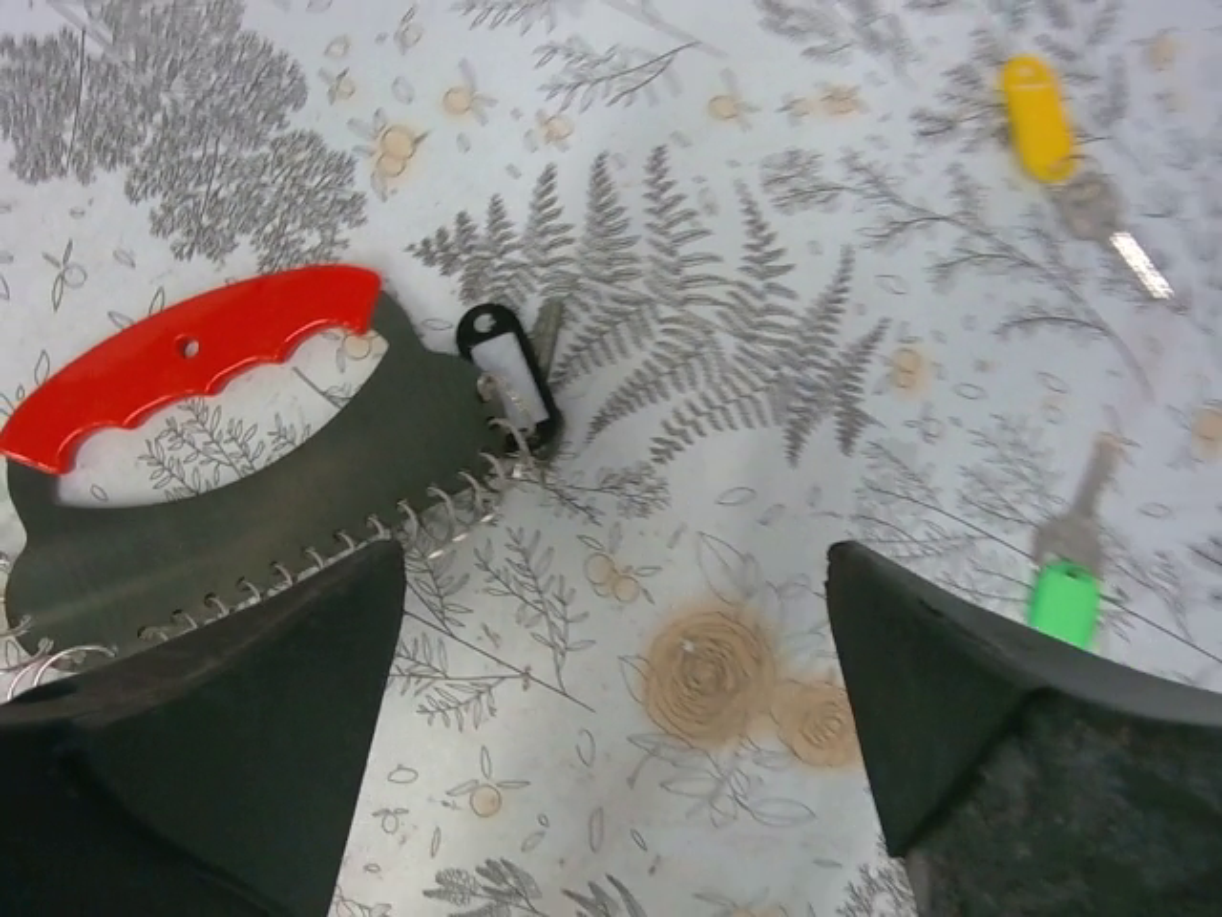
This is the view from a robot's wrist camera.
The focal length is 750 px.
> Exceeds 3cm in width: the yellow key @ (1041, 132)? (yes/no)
No.
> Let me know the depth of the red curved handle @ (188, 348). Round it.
22cm.
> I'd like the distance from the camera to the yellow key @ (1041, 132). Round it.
26cm.
